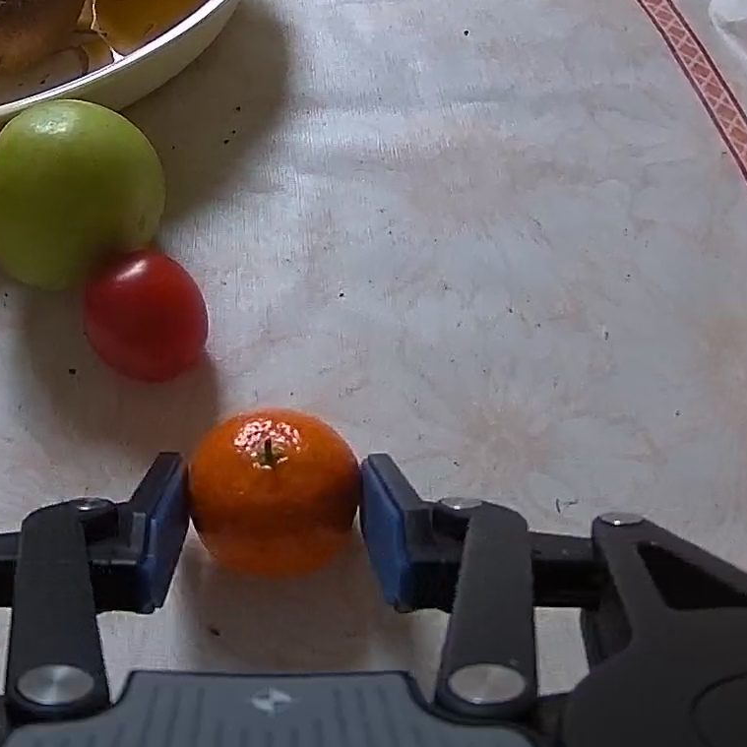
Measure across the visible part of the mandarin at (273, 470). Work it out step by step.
Real size ≈ 3.3 cm
Edges: (273, 408), (273, 577)
Size in pixels = 577 - 408 = 169 px
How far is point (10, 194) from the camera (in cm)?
18.5
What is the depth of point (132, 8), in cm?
28.7
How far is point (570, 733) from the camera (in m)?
0.048
